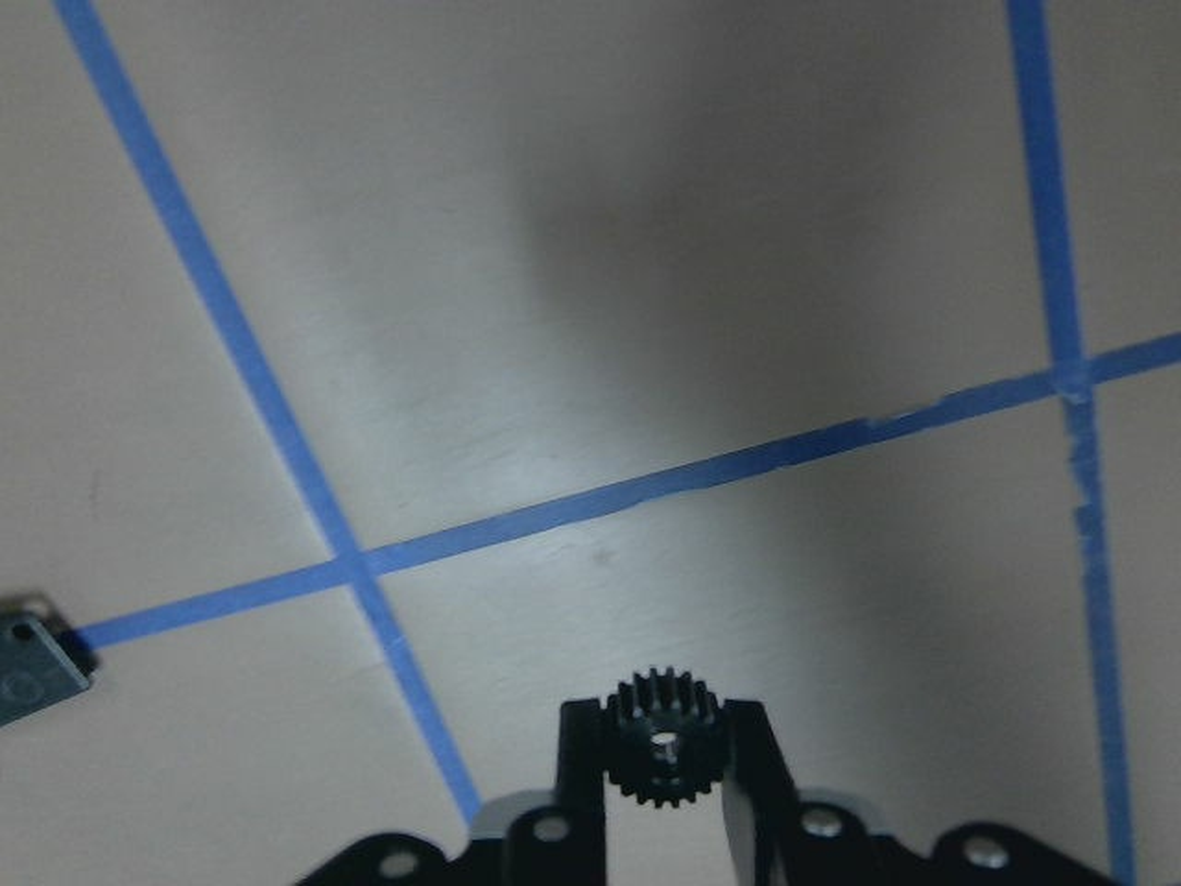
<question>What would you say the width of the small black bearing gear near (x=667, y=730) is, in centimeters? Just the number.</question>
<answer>2.0</answer>
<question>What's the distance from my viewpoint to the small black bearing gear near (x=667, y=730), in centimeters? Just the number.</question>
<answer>14.6</answer>
